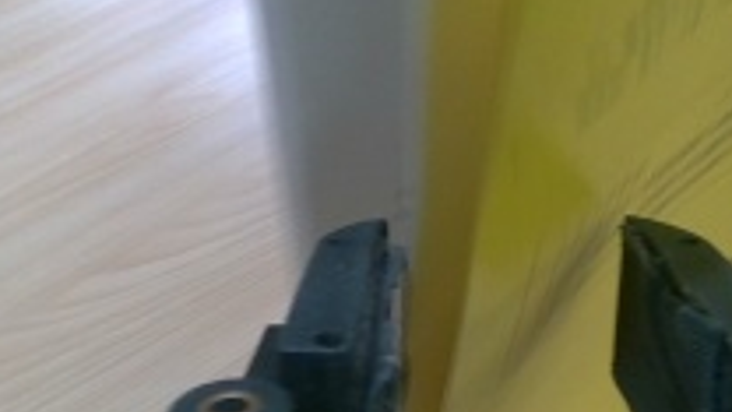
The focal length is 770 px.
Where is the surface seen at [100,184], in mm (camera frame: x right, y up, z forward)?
(-103, 8, 307)

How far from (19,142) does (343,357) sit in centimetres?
28.6

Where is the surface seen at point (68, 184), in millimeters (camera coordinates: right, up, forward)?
(-115, 8, 307)

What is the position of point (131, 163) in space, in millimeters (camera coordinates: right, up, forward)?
(-93, 17, 315)

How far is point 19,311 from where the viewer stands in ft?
0.88

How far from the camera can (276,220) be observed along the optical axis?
293 millimetres

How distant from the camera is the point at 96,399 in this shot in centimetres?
24.5

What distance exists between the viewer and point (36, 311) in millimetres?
268

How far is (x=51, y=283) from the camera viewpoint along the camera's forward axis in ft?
0.90

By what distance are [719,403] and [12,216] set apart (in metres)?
0.28

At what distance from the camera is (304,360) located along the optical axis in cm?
7.7

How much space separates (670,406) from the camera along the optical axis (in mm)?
83

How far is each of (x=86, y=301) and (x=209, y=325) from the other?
4.5cm

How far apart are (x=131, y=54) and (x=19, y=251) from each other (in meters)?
0.12

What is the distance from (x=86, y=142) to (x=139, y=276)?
0.08m

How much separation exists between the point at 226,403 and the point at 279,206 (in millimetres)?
226

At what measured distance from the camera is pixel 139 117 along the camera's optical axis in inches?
13.11

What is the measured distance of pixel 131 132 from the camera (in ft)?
1.07
